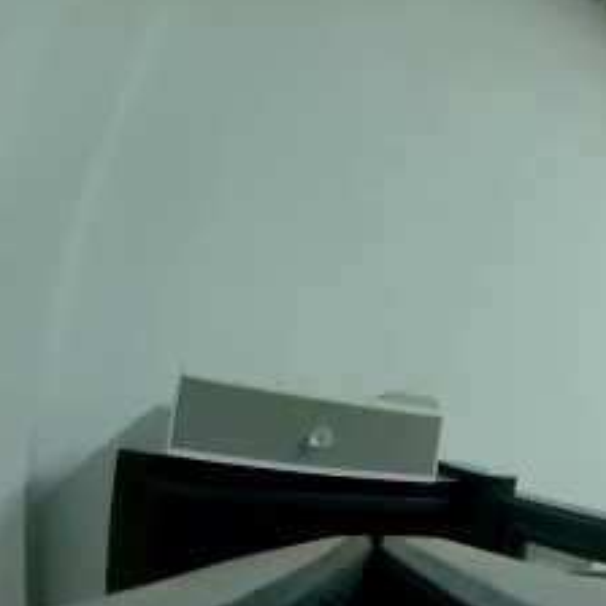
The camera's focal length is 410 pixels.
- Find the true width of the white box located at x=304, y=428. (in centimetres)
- 5.8 cm.
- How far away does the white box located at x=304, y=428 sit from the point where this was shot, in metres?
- 0.336 m.
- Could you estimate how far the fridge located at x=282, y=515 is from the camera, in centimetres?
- 34.0 cm.
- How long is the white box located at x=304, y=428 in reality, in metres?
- 0.238 m.
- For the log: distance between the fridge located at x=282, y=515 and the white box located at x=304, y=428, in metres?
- 0.084 m.
